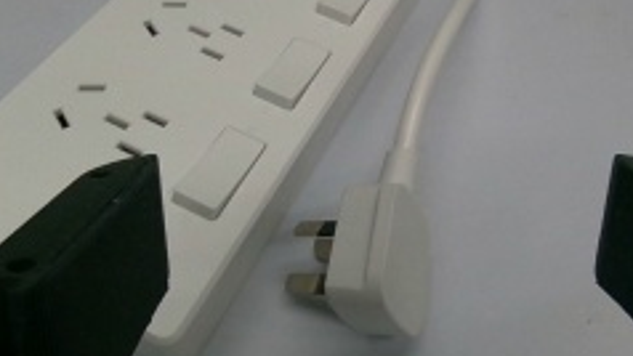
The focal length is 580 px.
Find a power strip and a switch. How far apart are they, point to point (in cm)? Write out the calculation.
Power strip: pixel (211, 73), depth ~ 18.4 cm
Switch: pixel (206, 187), depth ~ 16.0 cm
Difference across the image ~ 3.7 cm
Depth difference = 18.4 - 16.0 = 2.4 cm
Total distance = sqrt(difference across the image**2 + depth difference**2) = sqrt(3.7**2 + 2.4**2) = 4.4 cm
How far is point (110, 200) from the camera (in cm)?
8.4
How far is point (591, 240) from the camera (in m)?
0.196
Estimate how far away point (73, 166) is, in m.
0.161
